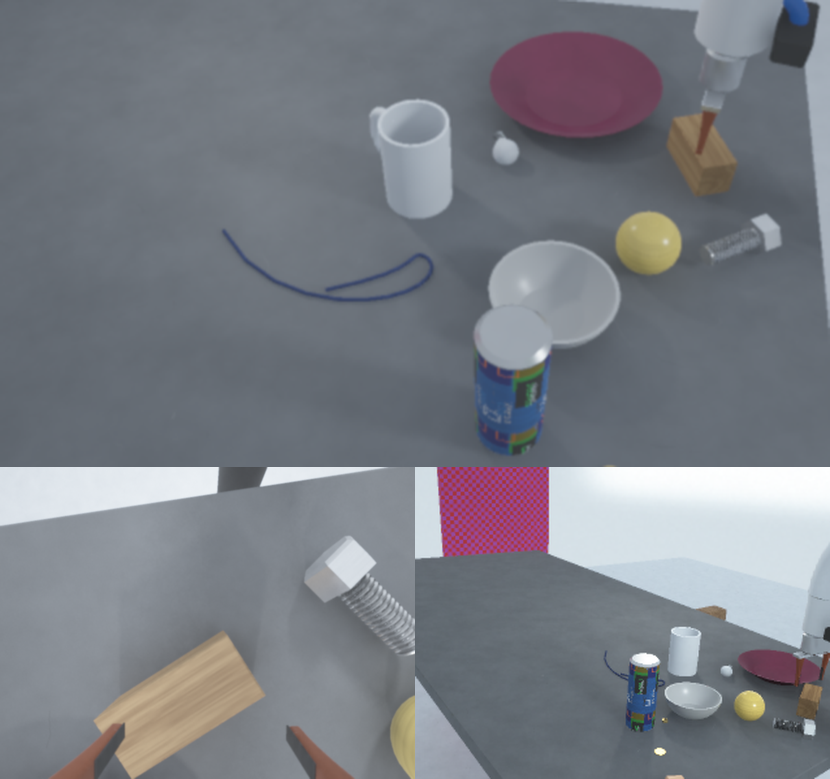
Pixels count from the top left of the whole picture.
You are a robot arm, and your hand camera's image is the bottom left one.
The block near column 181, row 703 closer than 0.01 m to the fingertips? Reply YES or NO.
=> NO.
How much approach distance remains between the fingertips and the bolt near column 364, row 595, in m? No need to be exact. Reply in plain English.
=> The along-axis distance from the fingertips to the bolt near column 364, row 595 works out to 0.04 m.
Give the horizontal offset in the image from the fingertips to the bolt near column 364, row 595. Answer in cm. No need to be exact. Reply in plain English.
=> The TCP must translate sideways to align with the bolt near column 364, row 595, by 8 cm to the right.
